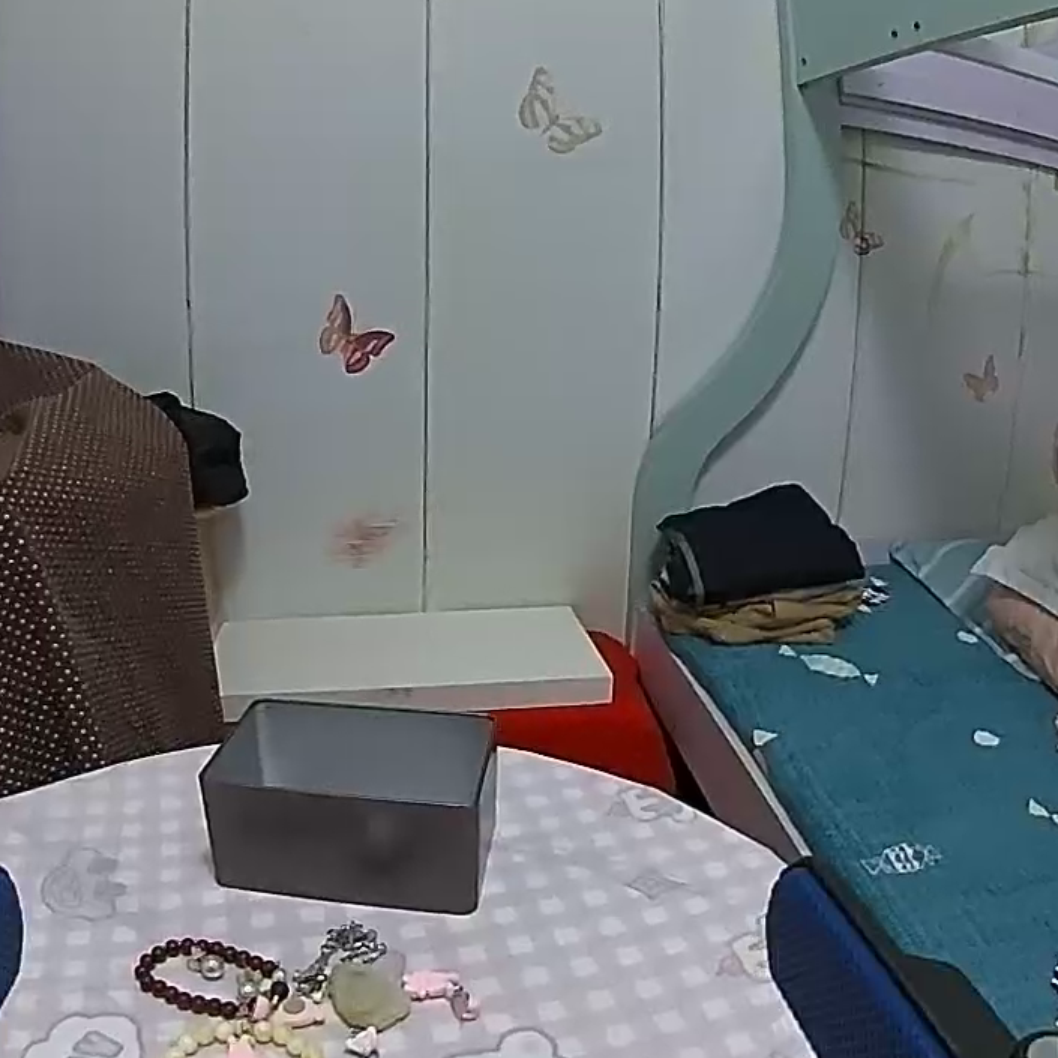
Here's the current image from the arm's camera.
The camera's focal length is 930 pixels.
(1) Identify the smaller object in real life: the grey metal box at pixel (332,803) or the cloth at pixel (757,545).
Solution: The grey metal box
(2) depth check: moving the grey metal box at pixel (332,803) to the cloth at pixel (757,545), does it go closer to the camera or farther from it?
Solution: Farther
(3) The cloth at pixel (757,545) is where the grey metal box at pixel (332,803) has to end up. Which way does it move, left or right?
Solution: Right
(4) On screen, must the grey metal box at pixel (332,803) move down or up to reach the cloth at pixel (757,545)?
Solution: Up
